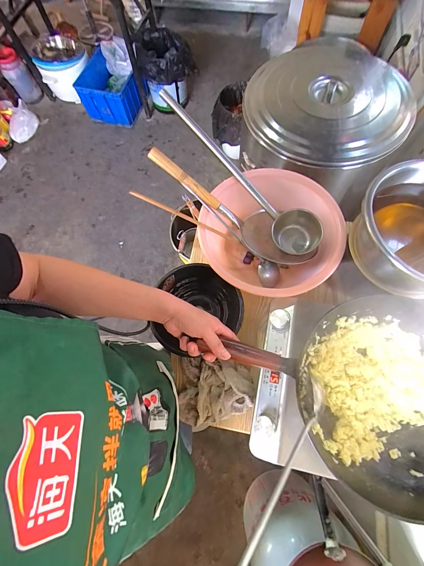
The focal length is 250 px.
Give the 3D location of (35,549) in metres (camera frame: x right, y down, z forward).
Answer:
(-0.109, 0.165, 0.158)

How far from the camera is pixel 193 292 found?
662 mm

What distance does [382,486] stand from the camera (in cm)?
42.3

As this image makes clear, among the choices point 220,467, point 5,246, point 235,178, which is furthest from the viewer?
point 220,467

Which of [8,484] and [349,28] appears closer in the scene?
[8,484]

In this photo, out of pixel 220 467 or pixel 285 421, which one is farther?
pixel 220 467

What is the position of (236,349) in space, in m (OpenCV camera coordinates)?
(0.042, 0.115, 0.442)

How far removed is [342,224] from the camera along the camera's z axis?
0.621 metres

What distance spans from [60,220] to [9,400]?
1.830 meters

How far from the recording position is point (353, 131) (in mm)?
820

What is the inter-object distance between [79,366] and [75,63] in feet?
8.746

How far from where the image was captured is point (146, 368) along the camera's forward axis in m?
0.443

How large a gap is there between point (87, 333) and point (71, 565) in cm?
16.6

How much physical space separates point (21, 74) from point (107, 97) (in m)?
0.711

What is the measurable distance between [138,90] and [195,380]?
2.164 meters

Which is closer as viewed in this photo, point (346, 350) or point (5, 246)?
point (5, 246)

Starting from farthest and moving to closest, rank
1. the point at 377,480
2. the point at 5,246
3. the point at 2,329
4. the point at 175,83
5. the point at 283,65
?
the point at 175,83 → the point at 283,65 → the point at 377,480 → the point at 5,246 → the point at 2,329

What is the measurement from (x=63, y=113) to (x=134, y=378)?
254.0 centimetres

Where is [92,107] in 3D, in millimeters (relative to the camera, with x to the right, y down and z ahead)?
(-892, -1301, 1887)

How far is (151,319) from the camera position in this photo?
41.7cm

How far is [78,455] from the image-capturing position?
0.645ft

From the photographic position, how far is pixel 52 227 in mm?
1692

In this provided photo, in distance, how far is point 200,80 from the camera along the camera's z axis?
216.9cm
